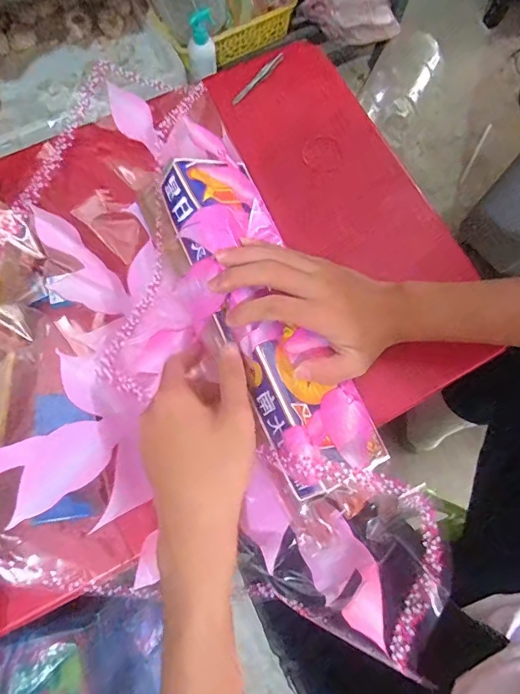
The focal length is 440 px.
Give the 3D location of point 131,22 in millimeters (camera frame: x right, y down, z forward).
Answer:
(-275, -693, 939)

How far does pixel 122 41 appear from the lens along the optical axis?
0.94m

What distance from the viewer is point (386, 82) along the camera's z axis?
106.7cm

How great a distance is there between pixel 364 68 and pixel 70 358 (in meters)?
1.10

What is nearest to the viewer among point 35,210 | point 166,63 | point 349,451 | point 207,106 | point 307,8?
point 349,451

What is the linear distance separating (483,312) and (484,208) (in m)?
0.64

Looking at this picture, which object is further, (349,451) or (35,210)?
(35,210)

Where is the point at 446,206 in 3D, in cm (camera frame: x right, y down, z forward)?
(46.3, -34.8, 108.7)

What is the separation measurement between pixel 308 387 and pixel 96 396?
0.18m

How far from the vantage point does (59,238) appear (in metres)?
0.41

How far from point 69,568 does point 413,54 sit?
1224mm

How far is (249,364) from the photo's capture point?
35.8 cm

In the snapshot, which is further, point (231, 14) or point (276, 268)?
point (231, 14)

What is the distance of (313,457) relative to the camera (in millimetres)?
321

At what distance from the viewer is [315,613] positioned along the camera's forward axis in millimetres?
388

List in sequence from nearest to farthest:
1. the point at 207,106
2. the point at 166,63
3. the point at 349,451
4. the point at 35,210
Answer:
the point at 349,451, the point at 35,210, the point at 207,106, the point at 166,63

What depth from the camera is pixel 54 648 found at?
0.53m

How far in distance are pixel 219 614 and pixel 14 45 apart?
1136 mm

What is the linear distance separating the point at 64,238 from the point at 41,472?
212 millimetres

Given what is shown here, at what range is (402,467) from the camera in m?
0.94

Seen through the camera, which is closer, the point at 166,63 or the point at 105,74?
the point at 105,74

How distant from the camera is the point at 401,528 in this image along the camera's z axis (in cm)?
36.1

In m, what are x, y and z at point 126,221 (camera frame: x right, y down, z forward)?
(-0.142, -0.133, 0.465)
